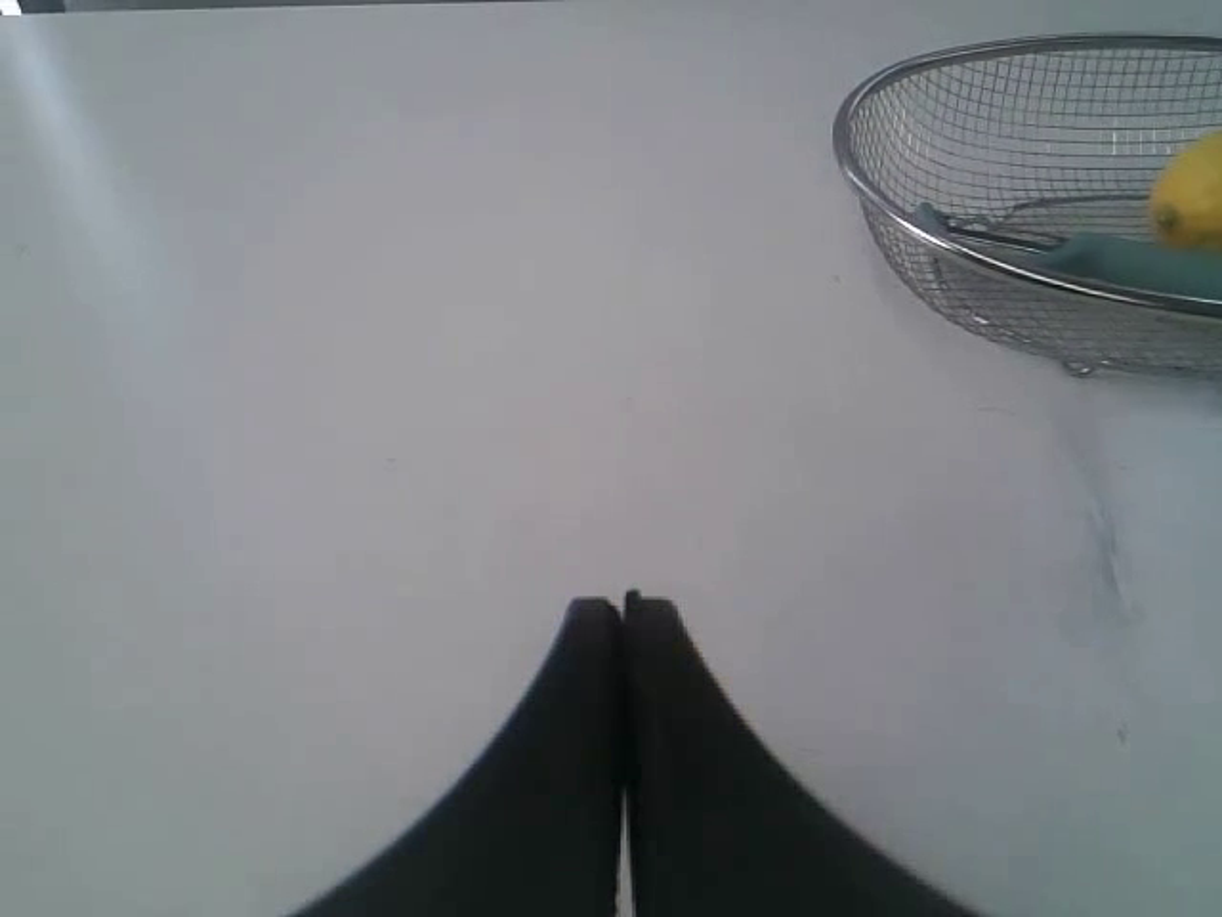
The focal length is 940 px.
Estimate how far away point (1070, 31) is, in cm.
58.5
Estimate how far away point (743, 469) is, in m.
0.324
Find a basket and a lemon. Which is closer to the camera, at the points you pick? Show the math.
Basket: pixel (1037, 142), depth ~ 43.7 cm
Lemon: pixel (1186, 199), depth ~ 37.9 cm
Comparison: 37.9 < 43.7
Closer: lemon
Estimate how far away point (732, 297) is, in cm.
40.3
